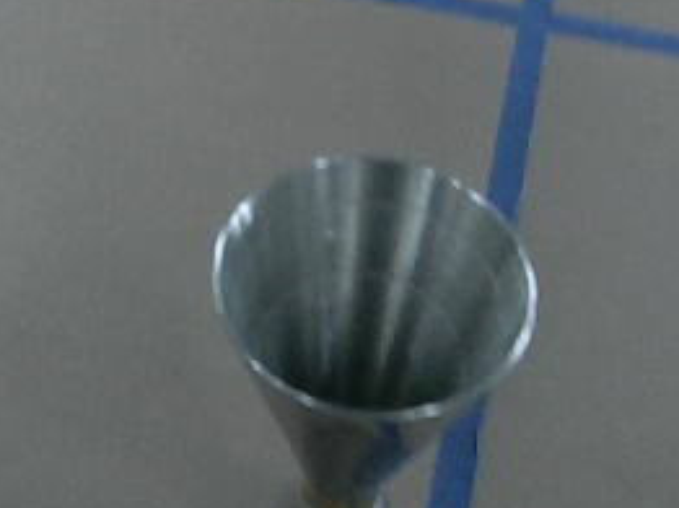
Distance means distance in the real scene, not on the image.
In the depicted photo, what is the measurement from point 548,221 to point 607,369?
1.86 inches

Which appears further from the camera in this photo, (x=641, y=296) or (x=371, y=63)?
(x=371, y=63)

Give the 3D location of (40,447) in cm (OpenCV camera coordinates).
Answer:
(-7.3, 4.7, 29.2)

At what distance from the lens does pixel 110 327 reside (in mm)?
312

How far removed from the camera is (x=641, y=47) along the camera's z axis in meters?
0.377

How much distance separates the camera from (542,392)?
12.17 inches

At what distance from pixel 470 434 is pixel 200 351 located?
0.071 meters

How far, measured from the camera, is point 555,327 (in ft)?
1.050

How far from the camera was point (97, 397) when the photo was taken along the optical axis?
11.84 inches

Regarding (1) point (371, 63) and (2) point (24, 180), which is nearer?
(2) point (24, 180)

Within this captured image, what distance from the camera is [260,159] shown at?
346mm

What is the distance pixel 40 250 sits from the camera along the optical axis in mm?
324

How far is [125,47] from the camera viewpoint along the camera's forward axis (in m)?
0.367

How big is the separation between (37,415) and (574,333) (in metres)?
0.139

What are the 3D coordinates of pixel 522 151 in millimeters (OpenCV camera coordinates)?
(53, -30, 351)

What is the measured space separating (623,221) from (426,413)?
15.5 cm

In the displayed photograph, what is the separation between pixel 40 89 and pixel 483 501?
17.7cm

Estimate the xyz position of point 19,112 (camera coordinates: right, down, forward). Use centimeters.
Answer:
(-9.5, -4.2, 35.1)

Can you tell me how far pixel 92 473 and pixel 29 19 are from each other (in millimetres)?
156

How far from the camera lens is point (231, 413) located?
0.301 meters
